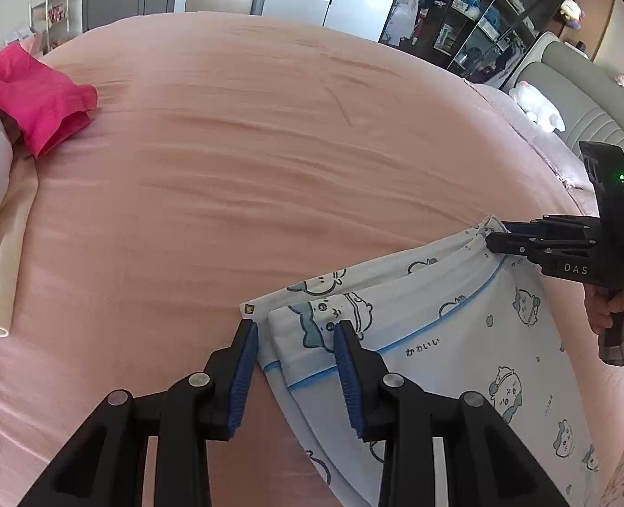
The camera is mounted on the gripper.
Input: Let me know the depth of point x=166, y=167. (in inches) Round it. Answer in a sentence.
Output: In camera coordinates, point x=166, y=167 has a depth of 7 inches.
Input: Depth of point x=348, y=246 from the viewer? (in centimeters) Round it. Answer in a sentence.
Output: The range from the camera to point x=348, y=246 is 18 centimeters.
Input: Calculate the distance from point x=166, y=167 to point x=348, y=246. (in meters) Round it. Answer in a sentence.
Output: The distance of point x=166, y=167 from point x=348, y=246 is about 0.15 meters.
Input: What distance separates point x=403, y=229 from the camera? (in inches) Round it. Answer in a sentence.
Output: The camera is separated from point x=403, y=229 by 8 inches.
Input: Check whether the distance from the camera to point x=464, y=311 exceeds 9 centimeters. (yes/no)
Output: Yes.
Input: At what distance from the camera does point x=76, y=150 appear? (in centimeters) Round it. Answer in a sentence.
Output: From the lens, point x=76, y=150 is about 17 centimeters away.
